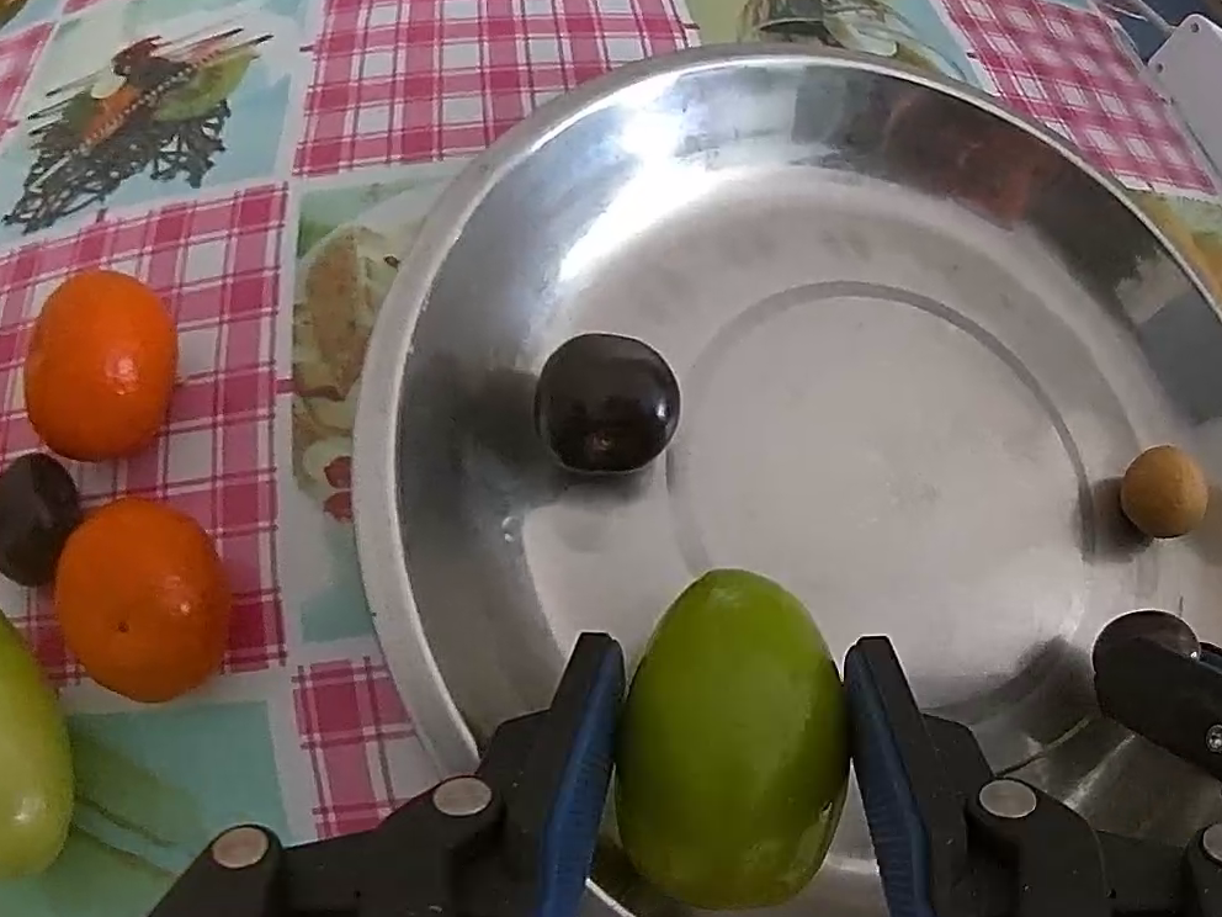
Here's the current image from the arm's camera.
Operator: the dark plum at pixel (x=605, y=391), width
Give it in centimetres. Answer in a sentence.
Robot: The breadth of the dark plum at pixel (x=605, y=391) is about 2.8 centimeters.
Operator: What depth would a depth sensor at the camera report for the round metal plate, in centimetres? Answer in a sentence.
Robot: Relative to the camera, the round metal plate sits at a depth of 19.5 centimeters.
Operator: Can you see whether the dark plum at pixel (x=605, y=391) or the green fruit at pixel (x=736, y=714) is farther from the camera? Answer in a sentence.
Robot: Ranking the dark plum at pixel (x=605, y=391) and the green fruit at pixel (x=736, y=714) by depth, the farther comes out as the dark plum.
